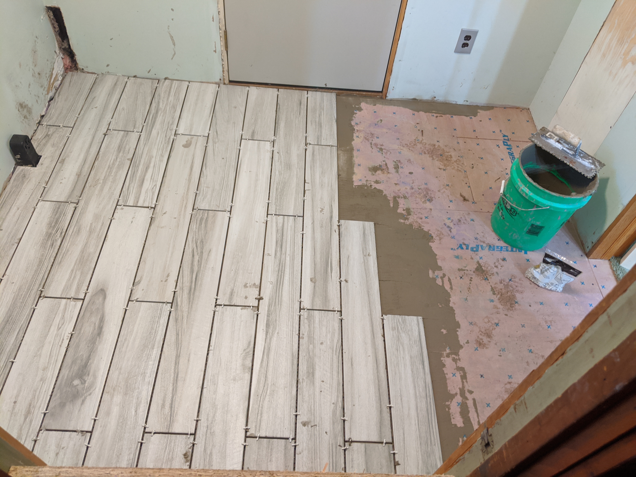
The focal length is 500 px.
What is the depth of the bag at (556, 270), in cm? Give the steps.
Opposite edges: (566, 258), (539, 286)
Real size ≈ 15.8 cm
Size in the image = √((566 − 539)² + (286 − 258)²) = 39 px
Depth = focal length × real size ÷ size in the image = 500 × 15.8 ÷ 39 = 202.6 cm
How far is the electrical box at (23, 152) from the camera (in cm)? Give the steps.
Opposite edges: (13, 134), (34, 166)
Real size ≈ 16.5 cm
Size in the image = √((34 − 13)² + (166 − 134)²) = 38 px
Depth = focal length × real size ÷ size in the image = 500 × 16.5 ÷ 38 = 217.1 cm
